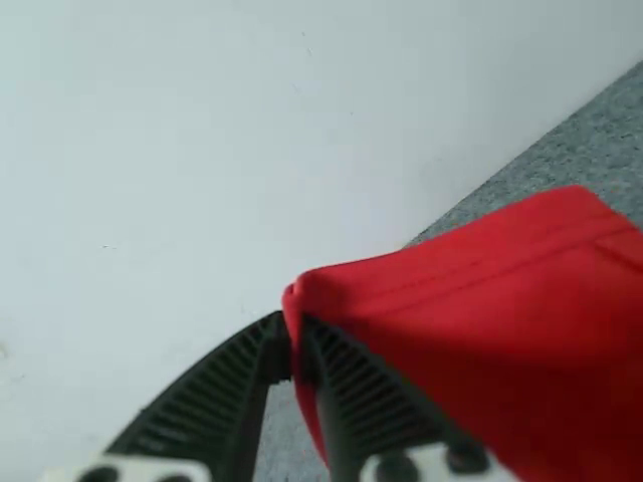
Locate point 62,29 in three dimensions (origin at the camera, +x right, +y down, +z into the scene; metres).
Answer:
(-0.161, -0.133, 0.284)

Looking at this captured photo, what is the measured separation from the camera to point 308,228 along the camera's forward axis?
396 millimetres

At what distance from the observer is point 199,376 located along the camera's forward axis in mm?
100

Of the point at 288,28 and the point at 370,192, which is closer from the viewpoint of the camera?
the point at 288,28

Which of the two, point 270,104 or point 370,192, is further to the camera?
point 370,192

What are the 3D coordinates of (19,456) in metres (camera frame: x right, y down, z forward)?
(-0.333, 0.238, 0.500)

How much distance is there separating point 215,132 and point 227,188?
0.154ft

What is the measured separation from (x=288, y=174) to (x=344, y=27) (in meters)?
0.114

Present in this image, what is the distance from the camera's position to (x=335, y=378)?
10.2 centimetres

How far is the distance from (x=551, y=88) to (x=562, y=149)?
0.054 meters

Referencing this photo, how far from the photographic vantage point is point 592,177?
1.067 ft

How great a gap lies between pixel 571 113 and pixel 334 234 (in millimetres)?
222

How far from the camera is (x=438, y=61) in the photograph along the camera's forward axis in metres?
0.342

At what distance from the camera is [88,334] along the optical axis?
419 mm

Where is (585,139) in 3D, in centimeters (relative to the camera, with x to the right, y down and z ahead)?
(20.5, -7.9, 35.1)

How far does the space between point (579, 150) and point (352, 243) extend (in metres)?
0.194

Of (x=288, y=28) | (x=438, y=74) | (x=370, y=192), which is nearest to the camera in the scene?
(x=288, y=28)

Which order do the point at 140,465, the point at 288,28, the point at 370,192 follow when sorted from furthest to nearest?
the point at 370,192, the point at 288,28, the point at 140,465

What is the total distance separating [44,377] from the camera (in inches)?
17.31

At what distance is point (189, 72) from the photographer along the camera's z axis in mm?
312

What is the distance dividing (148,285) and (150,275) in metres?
0.011

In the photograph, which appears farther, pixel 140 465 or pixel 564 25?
pixel 564 25

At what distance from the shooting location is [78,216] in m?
0.355
